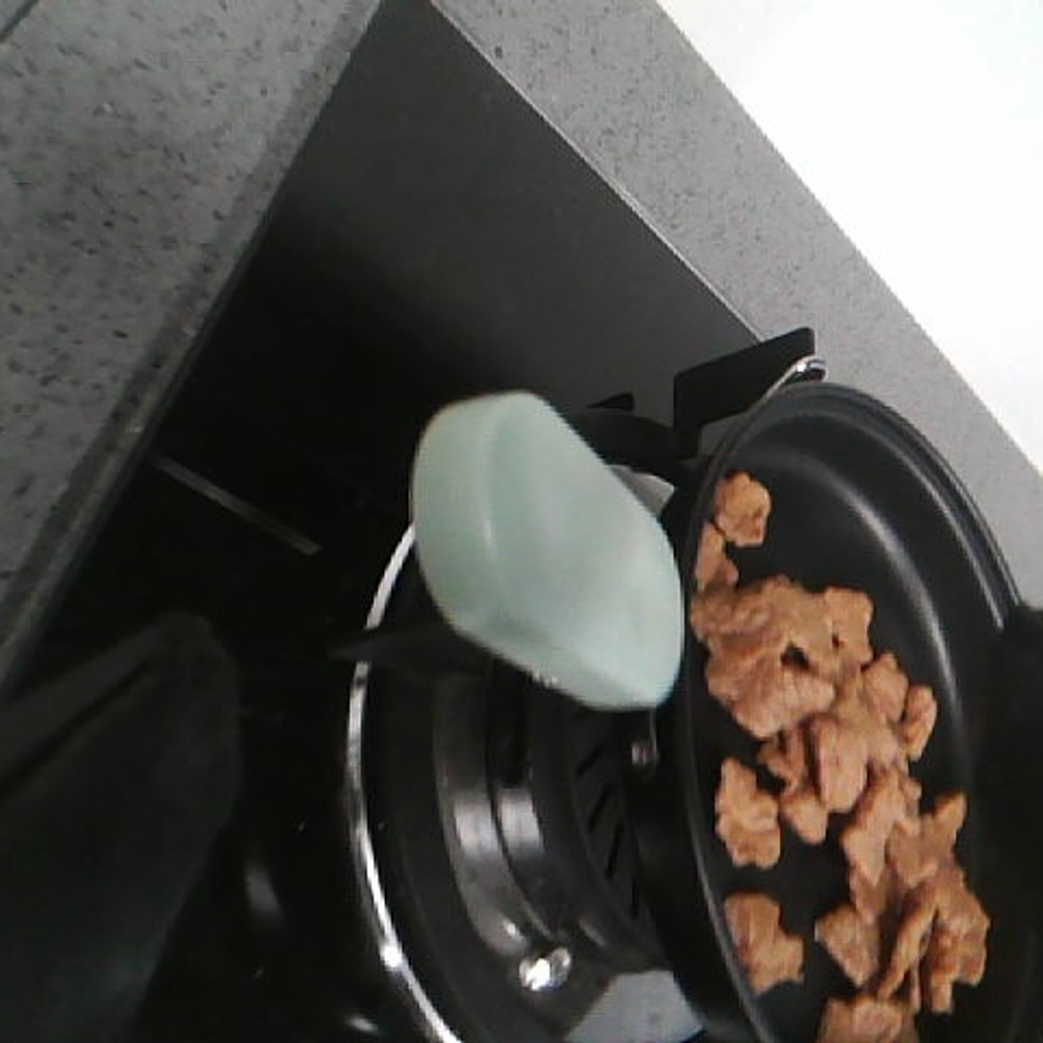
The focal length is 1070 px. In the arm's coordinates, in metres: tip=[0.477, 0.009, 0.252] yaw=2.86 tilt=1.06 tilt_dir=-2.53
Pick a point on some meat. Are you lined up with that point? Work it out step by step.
Meat: pixel (772, 954)
Where the gripper would land if it went straight down: (86, 827)
Offset right in the picture: about 0.110 m
Offset up in the picture: about -0.019 m
Picture right, in the arm's axes = (cos(yaw), sin(yaw)) = (cos(2.86), sin(2.86)) = (-0.961, 0.278)
Picture up, in the arm's axes = (-sin(yaw), cos(yaw)) = (-0.278, -0.961)
Move = offset right * picture right + offset up * picture up = 0.110 * (-0.961, 0.278) + (-0.019) * (-0.278, -0.961) = (-0.100, 0.049) m
Goal = tip + move = (0.477, 0.009) + (-0.100, 0.049) = (0.377, 0.058) m
Distance to move = sqrt((-0.100)^2 + 0.049^2) = 0.111 m
Lined up (within 0.02 m)? 0.111 >= 0.02, so no
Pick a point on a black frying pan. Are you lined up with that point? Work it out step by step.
Black frying pan: pixel (872, 516)
Where the gripper would land if it went straight down: (86, 827)
Offset right in the picture: about 0.163 m
Offset up in the picture: about 0.091 m
Picture right, in the arm's axes = (cos(yaw), sin(yaw)) = (cos(2.86), sin(2.86)) = (-0.961, 0.278)
Picture up, in the arm's axes = (-sin(yaw), cos(yaw)) = (-0.278, -0.961)
Move = offset right * picture right + offset up * picture up = 0.163 * (-0.961, 0.278) + 0.091 * (-0.278, -0.961) = (-0.182, -0.042) m
Goal = tip + move = (0.477, 0.009) + (-0.182, -0.042) = (0.295, -0.033) m
Distance to move = sqrt((-0.182)^2 + (-0.042)^2) = 0.187 m
Lined up (within 0.02 m)? 0.187 >= 0.02, so no
